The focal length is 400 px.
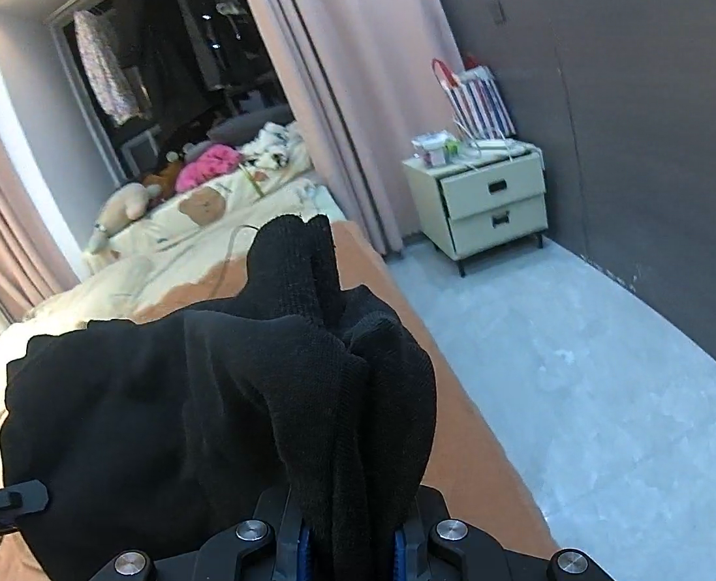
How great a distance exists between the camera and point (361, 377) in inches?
3.26

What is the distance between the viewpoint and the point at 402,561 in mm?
66

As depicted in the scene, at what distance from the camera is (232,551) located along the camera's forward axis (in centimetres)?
6.4

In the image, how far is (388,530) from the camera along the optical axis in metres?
0.08

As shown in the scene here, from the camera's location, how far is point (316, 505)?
75 mm

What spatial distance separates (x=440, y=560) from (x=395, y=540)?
0.035ft

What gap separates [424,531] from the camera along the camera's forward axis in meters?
0.07

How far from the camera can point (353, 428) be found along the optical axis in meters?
0.08

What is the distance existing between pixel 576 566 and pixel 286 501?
6.4 centimetres

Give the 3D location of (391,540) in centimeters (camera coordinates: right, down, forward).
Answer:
(0.7, 5.2, 7.5)

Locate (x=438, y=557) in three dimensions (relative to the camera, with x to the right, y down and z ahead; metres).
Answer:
(0.016, 0.051, 0.067)

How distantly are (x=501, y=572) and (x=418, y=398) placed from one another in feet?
0.14

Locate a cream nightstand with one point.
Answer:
(486,208)

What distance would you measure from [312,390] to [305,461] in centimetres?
1.5

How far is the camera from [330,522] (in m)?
0.07
